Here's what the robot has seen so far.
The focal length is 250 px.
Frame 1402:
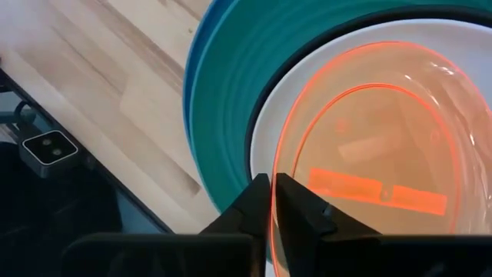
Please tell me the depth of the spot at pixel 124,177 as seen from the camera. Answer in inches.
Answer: 12.6
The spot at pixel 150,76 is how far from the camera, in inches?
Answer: 9.8
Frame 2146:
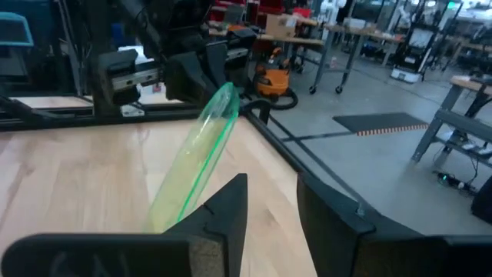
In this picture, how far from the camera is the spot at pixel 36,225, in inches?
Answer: 13.4
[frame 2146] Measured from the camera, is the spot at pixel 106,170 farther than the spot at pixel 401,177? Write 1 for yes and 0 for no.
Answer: 0
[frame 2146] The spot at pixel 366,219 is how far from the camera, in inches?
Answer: 2.6
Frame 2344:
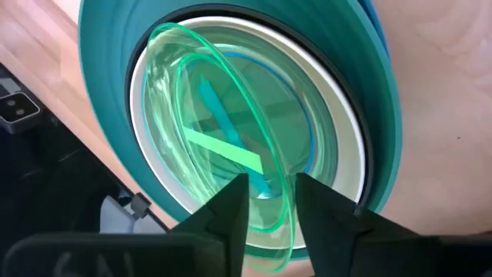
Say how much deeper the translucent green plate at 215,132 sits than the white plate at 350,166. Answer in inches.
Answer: 1.6
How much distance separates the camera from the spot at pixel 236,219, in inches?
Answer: 2.7
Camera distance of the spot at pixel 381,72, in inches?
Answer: 4.5
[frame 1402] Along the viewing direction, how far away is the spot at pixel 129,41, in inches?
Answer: 9.6
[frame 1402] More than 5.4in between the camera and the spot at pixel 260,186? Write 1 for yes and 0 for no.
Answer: 0
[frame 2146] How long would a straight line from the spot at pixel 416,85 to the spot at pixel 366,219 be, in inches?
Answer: 247.3
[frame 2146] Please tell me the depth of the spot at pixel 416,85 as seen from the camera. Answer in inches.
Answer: 202.9
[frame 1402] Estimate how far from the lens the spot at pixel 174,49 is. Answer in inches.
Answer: 9.0
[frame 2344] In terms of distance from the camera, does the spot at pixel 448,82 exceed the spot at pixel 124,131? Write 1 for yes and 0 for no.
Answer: 0
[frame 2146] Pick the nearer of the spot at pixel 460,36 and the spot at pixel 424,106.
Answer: spot at pixel 424,106
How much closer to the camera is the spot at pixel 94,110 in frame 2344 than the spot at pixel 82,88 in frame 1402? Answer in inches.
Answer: 2.3
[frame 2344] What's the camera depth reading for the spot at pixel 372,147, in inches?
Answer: 5.0
